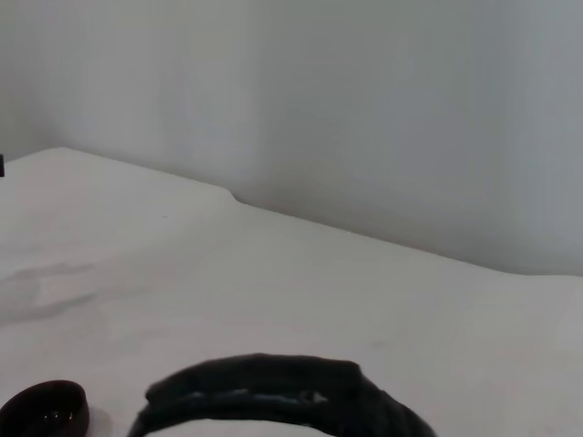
Where along the depth axis is the pale grey-white wall @ (364, 109), counting from the camera, in centimetres? Leave out the unit. 54.8
